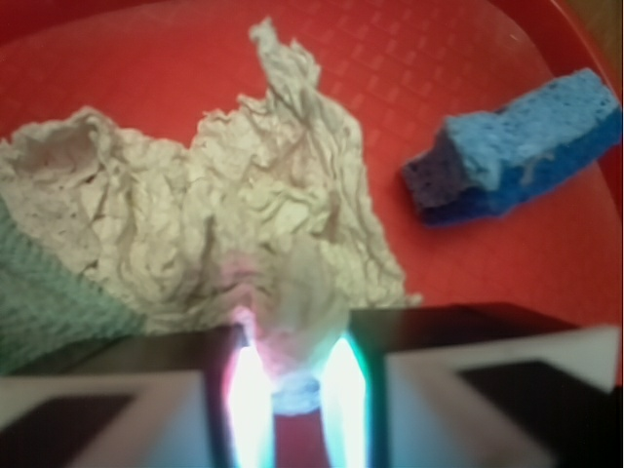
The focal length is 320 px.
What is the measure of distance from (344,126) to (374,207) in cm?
2.3

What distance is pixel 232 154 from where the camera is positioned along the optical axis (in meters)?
0.08

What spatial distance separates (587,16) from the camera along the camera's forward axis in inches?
3.50

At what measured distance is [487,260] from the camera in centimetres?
8.0

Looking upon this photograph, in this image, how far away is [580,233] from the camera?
0.288 ft

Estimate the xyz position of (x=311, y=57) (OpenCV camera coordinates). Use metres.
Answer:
(0.004, -0.048, 0.084)

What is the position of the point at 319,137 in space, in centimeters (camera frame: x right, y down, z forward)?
(0.6, -2.6, 8.2)

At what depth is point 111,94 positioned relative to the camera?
0.07 meters

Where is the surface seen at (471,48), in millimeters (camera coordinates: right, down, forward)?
(55, -60, 96)

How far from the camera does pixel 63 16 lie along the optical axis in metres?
0.07

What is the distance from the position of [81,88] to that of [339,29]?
0.07m

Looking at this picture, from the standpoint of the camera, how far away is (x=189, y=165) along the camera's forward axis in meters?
0.08

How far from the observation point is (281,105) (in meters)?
0.08

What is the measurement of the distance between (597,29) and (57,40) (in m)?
0.16

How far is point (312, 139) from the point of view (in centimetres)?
8.3

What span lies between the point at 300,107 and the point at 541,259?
0.253 ft

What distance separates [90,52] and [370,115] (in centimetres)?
7.2

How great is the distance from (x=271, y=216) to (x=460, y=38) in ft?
0.28
